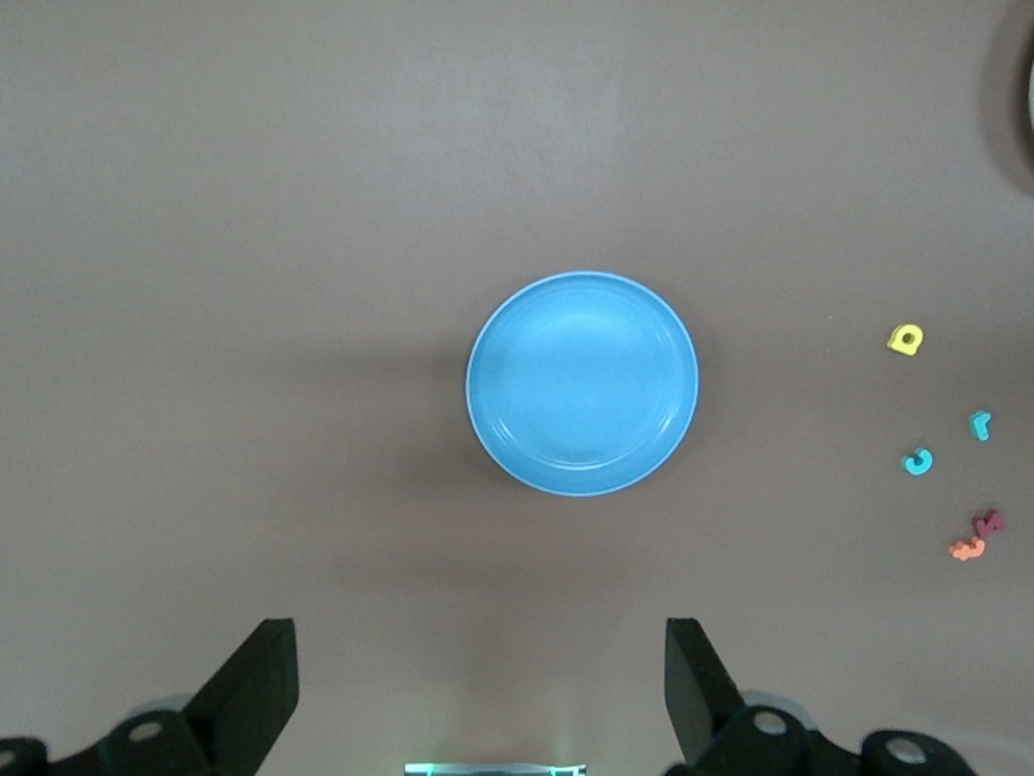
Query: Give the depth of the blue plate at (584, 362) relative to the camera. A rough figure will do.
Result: 0.55 m
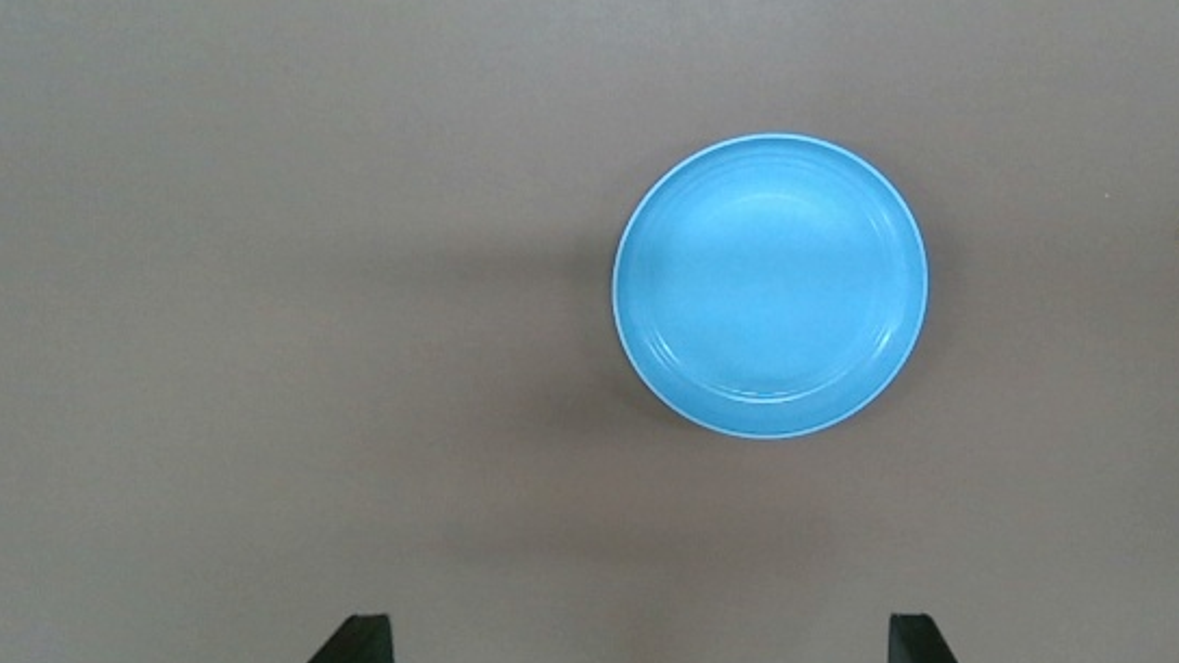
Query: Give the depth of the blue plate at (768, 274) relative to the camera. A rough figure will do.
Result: 0.54 m
